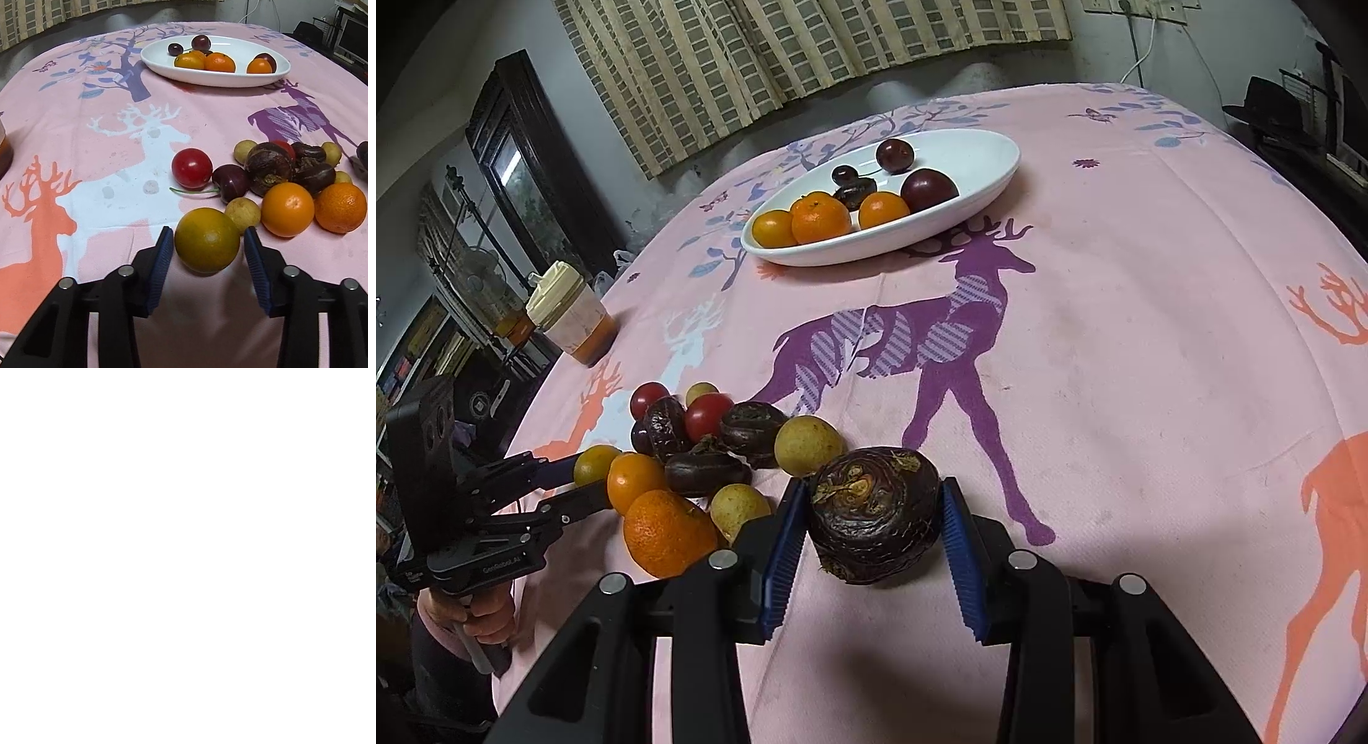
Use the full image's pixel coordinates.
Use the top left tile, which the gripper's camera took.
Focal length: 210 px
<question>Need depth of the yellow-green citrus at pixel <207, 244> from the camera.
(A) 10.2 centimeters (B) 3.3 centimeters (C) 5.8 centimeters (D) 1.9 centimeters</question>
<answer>A</answer>
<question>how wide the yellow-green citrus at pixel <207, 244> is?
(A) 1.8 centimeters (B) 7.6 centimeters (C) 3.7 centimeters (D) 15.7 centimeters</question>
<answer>C</answer>
